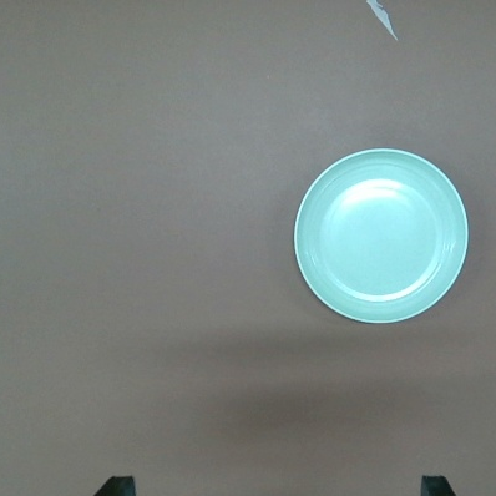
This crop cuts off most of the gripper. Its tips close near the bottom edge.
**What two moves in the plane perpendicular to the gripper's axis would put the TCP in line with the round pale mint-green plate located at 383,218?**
right 94 millimeters, then up 127 millimeters

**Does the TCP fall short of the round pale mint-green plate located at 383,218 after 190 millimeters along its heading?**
yes

